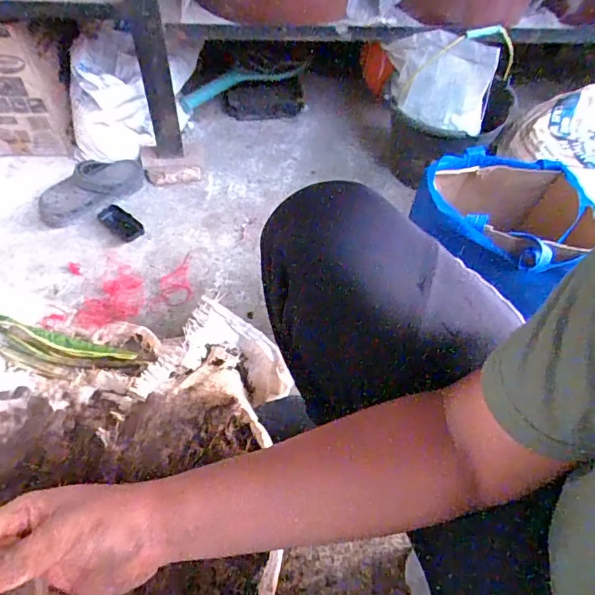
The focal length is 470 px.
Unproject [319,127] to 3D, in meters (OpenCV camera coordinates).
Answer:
(0.054, -0.413, 1.145)

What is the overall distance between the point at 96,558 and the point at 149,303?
2.040 ft

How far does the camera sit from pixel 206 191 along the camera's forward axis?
1054 mm

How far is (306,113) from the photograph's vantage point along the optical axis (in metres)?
1.178

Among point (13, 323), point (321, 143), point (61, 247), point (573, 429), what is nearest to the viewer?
point (573, 429)

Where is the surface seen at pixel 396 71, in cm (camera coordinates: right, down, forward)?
(20.4, -46.7, 97.5)

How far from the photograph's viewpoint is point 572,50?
97.2cm

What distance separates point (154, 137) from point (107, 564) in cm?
94.9

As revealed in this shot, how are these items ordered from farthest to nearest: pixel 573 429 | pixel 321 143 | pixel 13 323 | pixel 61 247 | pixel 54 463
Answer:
pixel 321 143, pixel 61 247, pixel 13 323, pixel 54 463, pixel 573 429

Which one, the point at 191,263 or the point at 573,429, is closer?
the point at 573,429

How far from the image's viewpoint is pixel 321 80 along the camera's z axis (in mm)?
1103

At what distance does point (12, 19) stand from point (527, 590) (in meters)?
1.148

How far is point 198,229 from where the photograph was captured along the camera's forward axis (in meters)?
1.002

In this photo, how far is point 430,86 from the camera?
2.986ft

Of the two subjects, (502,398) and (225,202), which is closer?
(502,398)

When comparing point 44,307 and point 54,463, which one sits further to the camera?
point 44,307

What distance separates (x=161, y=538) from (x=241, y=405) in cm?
43.1

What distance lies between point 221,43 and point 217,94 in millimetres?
268

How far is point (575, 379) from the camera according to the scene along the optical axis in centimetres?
28.9

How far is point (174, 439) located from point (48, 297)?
0.391m

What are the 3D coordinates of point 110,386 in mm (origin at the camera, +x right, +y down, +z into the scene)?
(-312, 148, 788)

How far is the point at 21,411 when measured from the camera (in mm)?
763

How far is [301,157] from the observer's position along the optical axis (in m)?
1.144
